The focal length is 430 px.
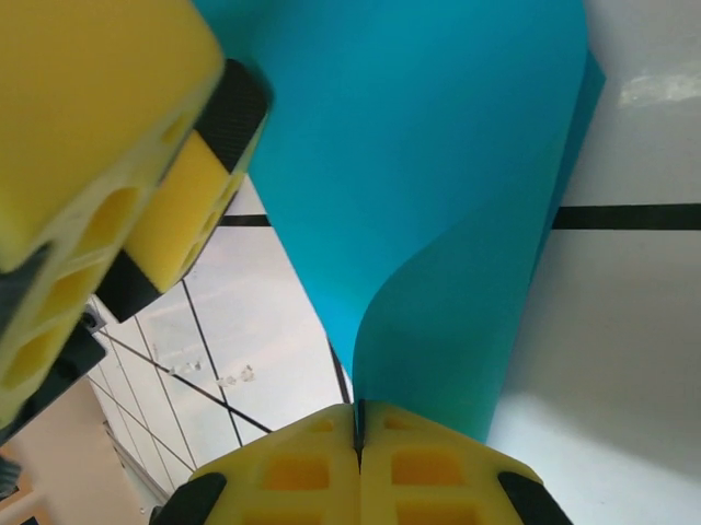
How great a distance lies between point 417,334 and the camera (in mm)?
85

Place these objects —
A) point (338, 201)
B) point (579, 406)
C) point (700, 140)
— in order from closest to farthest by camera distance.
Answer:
point (700, 140) → point (579, 406) → point (338, 201)

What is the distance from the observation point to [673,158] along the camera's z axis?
60 mm

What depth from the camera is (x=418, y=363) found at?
0.087 m

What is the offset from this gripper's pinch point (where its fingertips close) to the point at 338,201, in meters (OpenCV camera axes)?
(-0.005, -0.050, 0.014)

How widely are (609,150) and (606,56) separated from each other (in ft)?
0.044

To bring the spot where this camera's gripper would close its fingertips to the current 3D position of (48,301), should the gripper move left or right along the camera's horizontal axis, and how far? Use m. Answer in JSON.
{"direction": "left", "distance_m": 0.040}

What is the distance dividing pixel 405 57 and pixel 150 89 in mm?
49

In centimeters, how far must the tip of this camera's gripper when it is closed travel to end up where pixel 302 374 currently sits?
6.6

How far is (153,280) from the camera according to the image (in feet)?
0.399

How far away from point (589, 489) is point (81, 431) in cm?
66.2

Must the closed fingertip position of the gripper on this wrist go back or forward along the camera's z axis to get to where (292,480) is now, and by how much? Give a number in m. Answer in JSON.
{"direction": "back", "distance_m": 0.021}

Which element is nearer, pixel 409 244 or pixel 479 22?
pixel 479 22

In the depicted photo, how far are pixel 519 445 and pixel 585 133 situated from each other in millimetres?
70

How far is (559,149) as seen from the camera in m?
0.068

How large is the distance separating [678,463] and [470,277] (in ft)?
0.158

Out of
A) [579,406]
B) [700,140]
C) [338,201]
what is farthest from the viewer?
[338,201]

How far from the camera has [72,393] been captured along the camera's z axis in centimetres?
55.9

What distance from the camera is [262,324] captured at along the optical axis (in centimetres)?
16.4

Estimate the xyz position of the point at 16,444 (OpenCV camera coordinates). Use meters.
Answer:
(-0.409, 0.218, 0.527)

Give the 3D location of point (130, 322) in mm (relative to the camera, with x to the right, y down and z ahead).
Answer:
(-151, 38, 296)

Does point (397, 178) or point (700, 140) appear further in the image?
point (397, 178)

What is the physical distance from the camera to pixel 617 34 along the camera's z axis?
59 mm

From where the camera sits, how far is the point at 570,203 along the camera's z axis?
2.83 inches

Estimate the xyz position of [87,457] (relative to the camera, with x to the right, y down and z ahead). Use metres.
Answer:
(-0.361, 0.262, 0.587)

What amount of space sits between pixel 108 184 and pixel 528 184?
62 mm

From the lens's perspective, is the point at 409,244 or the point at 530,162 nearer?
the point at 530,162
